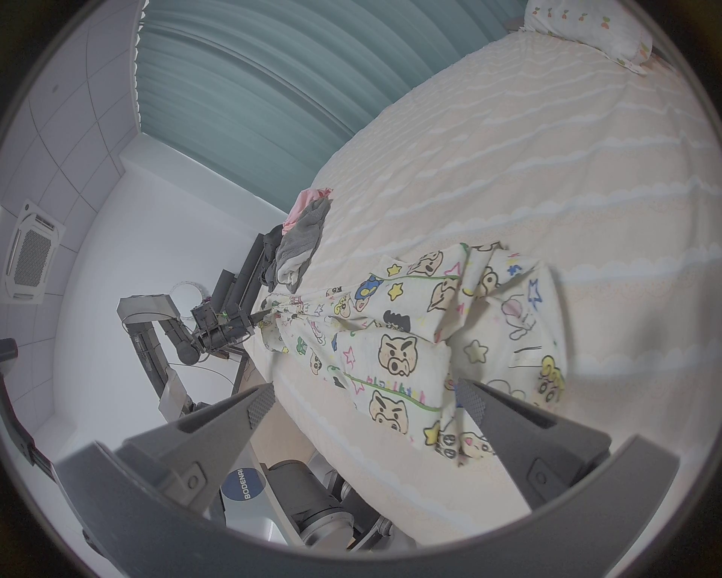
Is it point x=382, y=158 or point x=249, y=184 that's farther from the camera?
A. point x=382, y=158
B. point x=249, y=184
B
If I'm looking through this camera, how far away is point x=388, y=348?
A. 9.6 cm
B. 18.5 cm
B
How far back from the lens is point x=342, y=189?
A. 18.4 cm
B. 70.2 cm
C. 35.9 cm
B
